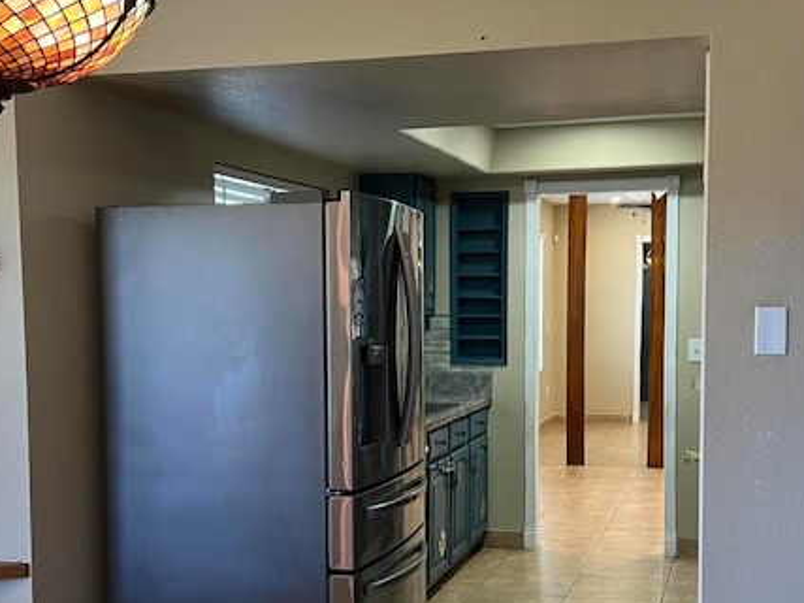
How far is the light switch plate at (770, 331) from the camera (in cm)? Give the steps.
Edge pixels: (770, 306), (770, 357)
Physical size ≈ 13.0 cm
Size in the image = 357 - 306 = 51 px
Focal length ≈ 1160 px
Depth = focal length * physical size / size in the image = 1160 * 13.0 / 51 = 295.7 cm
